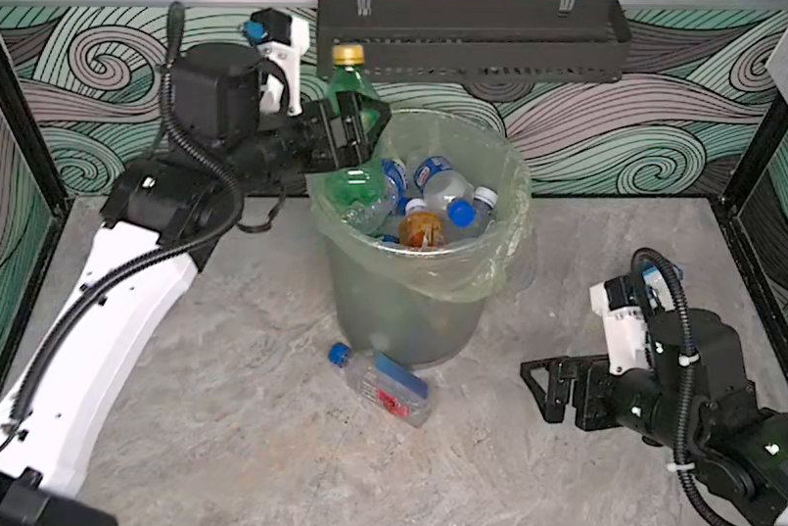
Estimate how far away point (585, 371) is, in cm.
66.5
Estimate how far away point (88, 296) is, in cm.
47.7
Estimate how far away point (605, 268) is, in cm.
114.2
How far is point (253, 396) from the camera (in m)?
0.99
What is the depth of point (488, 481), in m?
0.91
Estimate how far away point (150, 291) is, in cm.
48.9
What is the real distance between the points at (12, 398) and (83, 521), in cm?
11.5
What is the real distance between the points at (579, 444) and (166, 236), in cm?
66.7
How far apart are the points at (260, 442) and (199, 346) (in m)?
0.18
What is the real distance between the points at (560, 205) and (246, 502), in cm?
71.2
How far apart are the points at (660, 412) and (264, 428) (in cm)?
53.2
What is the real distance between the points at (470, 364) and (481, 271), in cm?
25.4
